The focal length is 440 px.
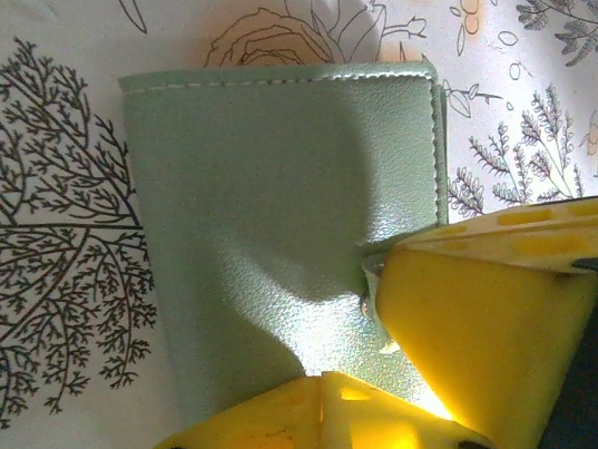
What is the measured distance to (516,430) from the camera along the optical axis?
0.059 meters

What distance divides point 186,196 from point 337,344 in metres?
0.045

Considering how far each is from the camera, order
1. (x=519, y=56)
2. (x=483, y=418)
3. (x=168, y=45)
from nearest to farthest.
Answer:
(x=483, y=418) → (x=168, y=45) → (x=519, y=56)

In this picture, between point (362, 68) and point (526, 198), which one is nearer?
point (362, 68)

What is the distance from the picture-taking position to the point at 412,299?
79 mm

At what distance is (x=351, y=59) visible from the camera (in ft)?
0.353

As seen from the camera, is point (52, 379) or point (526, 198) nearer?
point (52, 379)

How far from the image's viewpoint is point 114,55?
0.078m

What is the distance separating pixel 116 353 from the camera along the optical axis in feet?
0.277

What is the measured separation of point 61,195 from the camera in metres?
0.076

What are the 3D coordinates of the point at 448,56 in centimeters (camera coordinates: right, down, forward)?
(4.4, -4.9, 12.7)

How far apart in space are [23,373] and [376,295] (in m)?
0.067

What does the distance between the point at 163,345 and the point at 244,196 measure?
3.6 cm

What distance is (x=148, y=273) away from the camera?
0.284 ft

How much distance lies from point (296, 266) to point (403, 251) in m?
0.021

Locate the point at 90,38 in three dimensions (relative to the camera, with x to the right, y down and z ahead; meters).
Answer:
(-0.036, -0.032, 0.076)

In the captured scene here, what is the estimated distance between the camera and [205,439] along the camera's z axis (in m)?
0.066

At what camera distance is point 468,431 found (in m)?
0.064

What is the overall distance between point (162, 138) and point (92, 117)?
0.014 metres

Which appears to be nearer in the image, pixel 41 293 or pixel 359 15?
pixel 41 293

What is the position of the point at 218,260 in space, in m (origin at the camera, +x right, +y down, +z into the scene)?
(-0.014, 0.006, 0.079)

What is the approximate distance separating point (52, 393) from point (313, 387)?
0.048 metres

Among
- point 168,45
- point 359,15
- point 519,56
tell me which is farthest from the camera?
point 519,56
